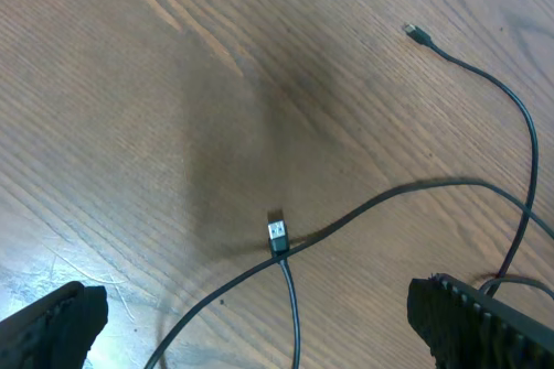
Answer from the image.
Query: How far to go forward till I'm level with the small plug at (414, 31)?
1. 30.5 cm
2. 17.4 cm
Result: 1
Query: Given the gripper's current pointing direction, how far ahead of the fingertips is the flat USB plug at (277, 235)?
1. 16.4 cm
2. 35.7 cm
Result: 1
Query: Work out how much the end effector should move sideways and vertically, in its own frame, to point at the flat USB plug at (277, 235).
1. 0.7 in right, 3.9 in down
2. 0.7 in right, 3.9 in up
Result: 1
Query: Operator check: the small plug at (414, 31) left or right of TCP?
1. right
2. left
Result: 1
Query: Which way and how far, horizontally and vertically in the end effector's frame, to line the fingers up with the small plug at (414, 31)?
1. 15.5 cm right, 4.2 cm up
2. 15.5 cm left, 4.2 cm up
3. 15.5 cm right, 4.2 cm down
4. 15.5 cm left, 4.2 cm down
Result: 1
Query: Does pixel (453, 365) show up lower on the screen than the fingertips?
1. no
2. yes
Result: 2
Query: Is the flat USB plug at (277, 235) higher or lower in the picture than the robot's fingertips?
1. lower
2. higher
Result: 2
